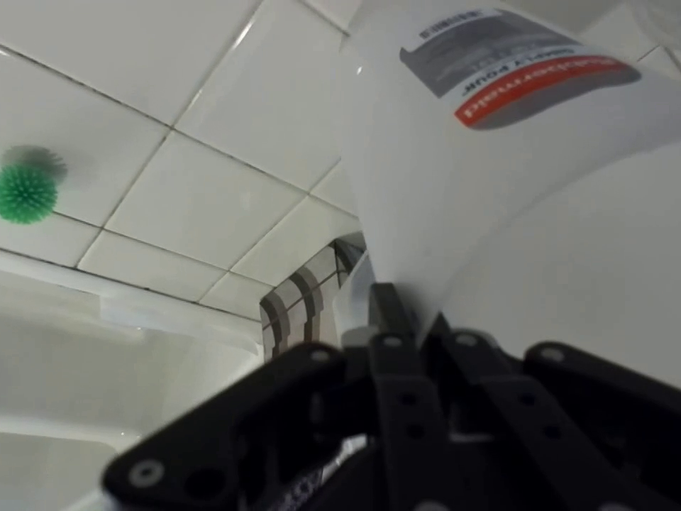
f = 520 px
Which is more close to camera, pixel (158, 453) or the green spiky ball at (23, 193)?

pixel (158, 453)

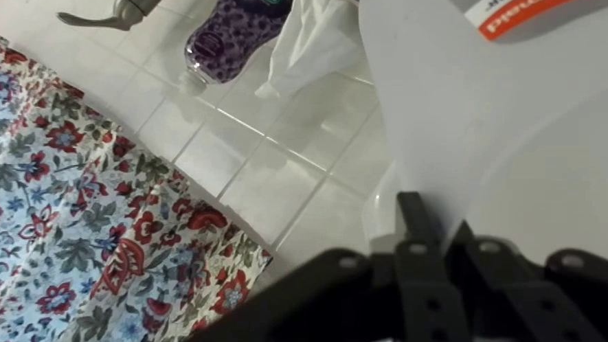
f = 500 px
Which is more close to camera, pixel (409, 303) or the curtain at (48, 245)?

pixel (409, 303)

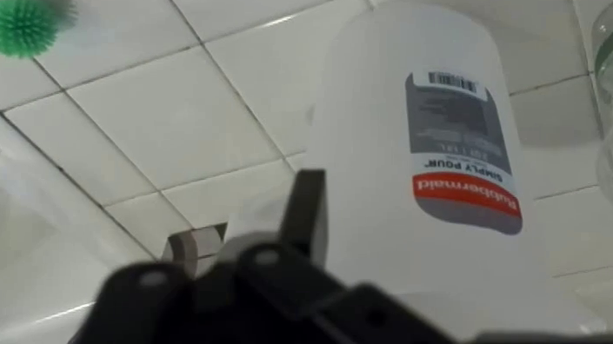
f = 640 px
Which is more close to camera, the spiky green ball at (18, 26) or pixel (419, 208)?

pixel (419, 208)

